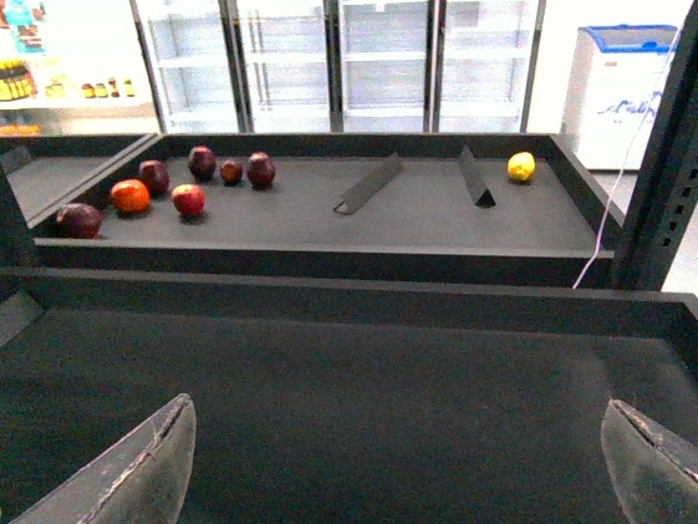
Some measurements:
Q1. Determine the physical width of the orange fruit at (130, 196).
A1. 8.5 cm

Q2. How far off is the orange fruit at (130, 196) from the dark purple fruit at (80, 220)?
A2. 15.5 cm

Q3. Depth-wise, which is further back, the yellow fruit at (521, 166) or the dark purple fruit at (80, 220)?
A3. The yellow fruit

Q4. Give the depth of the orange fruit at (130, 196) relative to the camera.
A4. 114.4 cm

